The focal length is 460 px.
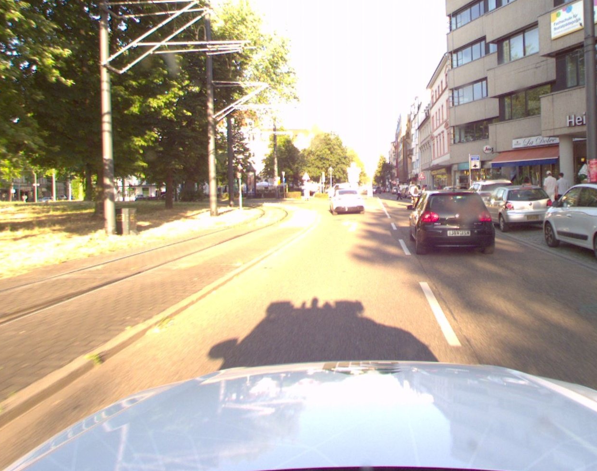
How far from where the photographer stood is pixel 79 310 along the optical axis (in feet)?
21.2

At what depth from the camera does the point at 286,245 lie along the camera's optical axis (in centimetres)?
1315

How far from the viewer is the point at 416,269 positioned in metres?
8.57

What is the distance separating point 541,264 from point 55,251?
35.1ft

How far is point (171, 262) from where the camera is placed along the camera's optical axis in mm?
10344

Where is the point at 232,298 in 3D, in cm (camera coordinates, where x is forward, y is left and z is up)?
(685, 88, -85)

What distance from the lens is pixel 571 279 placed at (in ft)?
23.5

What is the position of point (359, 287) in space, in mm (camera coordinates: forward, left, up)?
(7222, -999, -773)

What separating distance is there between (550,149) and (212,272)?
80.7 ft

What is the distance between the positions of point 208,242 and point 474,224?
7.68 meters

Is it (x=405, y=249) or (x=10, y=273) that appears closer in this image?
(x=10, y=273)

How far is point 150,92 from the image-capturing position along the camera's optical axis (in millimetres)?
19881

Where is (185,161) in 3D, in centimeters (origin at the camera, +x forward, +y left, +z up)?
(2732, 628, 427)

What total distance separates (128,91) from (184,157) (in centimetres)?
823

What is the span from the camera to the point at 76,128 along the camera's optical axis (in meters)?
17.6

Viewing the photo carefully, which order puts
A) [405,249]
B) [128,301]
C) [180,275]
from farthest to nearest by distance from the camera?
1. [405,249]
2. [180,275]
3. [128,301]

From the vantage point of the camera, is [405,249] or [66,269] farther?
[405,249]

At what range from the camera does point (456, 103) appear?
45.8 meters

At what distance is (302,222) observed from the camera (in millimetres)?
20002

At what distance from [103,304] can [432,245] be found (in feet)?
19.9

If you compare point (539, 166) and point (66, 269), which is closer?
point (66, 269)

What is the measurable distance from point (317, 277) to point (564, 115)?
17609 millimetres

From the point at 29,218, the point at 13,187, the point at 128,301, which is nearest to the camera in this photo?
the point at 128,301
